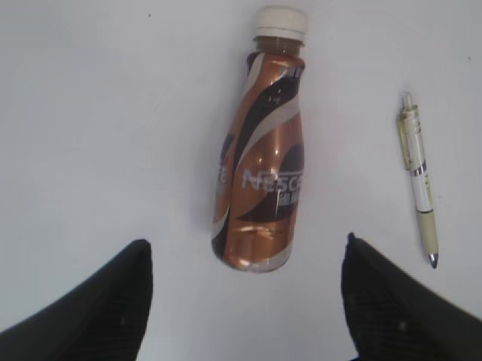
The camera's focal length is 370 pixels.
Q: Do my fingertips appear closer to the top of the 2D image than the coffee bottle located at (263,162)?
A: No.
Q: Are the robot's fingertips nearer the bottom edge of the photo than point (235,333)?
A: No.
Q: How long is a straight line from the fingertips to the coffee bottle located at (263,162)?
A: The distance from the fingertips to the coffee bottle located at (263,162) is 4.3 inches.
